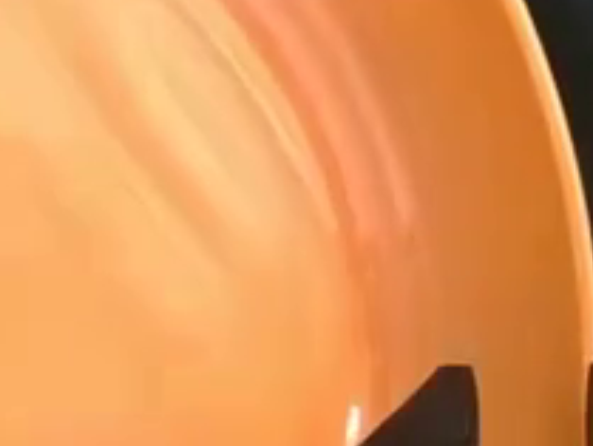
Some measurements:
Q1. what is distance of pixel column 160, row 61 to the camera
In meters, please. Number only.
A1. 0.16

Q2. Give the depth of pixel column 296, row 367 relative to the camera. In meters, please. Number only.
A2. 0.16

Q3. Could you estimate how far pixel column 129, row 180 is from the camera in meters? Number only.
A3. 0.17

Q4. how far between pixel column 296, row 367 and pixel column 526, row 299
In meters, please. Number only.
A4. 0.05

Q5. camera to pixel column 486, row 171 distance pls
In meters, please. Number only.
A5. 0.13

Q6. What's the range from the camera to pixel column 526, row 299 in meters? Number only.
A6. 0.12

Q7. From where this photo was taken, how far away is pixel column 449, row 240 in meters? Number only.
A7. 0.14

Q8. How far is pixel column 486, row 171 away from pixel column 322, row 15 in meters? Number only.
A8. 0.04

